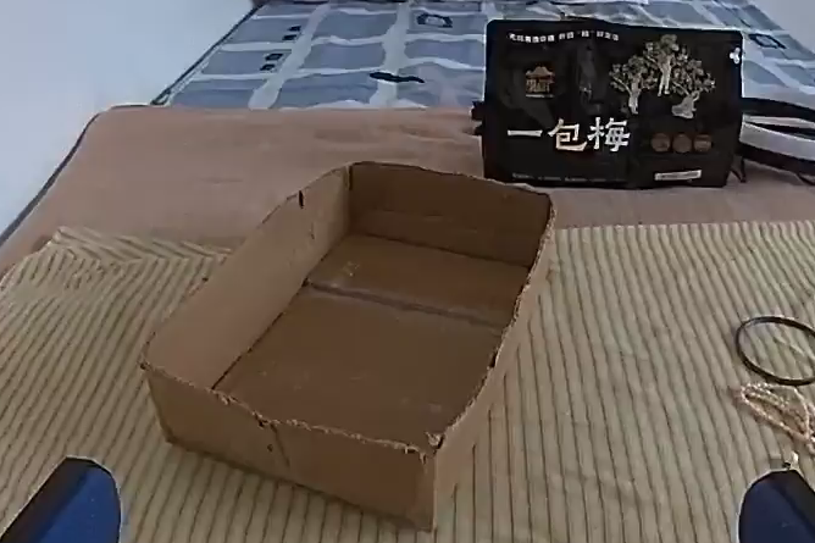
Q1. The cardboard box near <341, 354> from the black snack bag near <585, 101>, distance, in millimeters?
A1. About 326 mm apart.

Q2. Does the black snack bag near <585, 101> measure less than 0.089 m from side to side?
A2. No.

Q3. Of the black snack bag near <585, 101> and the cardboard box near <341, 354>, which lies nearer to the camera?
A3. The nearer one is the cardboard box.

